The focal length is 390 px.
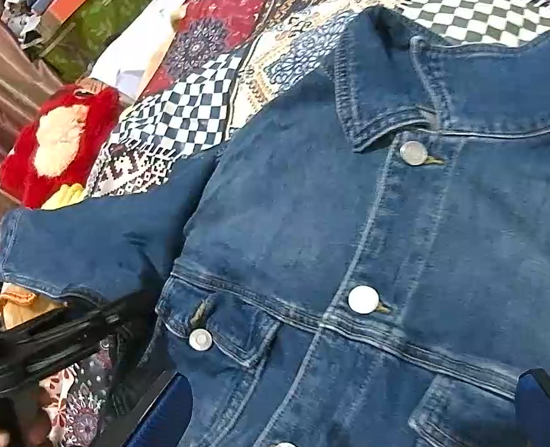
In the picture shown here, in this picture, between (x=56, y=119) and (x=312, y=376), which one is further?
(x=56, y=119)

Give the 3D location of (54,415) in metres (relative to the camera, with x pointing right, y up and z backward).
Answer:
(-0.312, -0.240, -0.416)

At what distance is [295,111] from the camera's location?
0.976 feet

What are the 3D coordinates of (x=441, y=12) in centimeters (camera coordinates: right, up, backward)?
(13.7, 19.4, -28.8)

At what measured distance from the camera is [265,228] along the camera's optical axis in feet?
0.936

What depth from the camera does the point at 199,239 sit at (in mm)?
322

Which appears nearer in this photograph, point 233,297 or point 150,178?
point 233,297

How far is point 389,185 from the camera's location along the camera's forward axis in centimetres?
24.3

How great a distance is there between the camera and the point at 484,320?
18.5cm

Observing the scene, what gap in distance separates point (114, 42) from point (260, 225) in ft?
2.898

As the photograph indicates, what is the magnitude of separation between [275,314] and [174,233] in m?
0.140

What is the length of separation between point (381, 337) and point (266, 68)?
29.8 centimetres

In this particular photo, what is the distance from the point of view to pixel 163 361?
0.947 ft

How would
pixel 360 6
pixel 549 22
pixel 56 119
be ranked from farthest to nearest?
pixel 56 119, pixel 360 6, pixel 549 22

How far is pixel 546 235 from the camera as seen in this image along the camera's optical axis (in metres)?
0.185

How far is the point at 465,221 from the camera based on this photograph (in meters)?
0.213

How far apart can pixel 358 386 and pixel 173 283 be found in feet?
0.606

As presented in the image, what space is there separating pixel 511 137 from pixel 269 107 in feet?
0.623

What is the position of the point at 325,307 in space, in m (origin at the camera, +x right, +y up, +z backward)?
(0.030, -0.051, -0.231)

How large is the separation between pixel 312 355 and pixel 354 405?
0.040 metres

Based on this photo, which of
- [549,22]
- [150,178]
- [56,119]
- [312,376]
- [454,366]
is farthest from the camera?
[56,119]

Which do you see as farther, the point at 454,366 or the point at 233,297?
the point at 233,297

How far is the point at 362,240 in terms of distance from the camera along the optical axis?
0.239 meters
